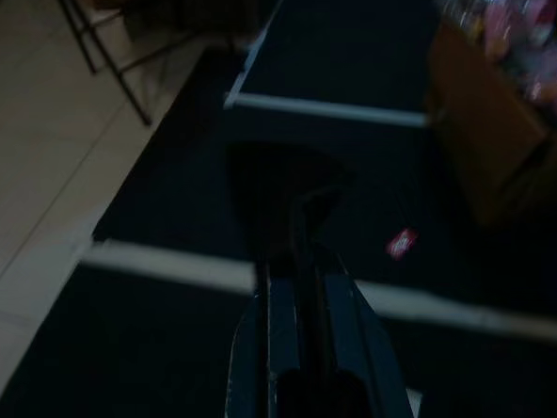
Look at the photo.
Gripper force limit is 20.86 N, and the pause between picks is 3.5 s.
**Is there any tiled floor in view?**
Yes, on the left.

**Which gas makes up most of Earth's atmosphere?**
Nitrogen

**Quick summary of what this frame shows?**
A dim, blurry wrist-camera view of a dark surface with pale stripes, a small red-and-white item lying on it, a brown box of colorful stuff at right, and light floor tiles at left.

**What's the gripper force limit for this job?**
The gripper force limit is 20.86 N.

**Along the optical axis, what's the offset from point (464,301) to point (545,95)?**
-109 mm

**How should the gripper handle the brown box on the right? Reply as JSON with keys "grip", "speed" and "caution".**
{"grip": "gentle, on the side walls", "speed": "slow", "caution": "keep it upright so the contents don't spill"}

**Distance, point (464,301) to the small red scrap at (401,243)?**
179 mm

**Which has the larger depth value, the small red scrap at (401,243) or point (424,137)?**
point (424,137)

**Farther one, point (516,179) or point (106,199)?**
point (106,199)

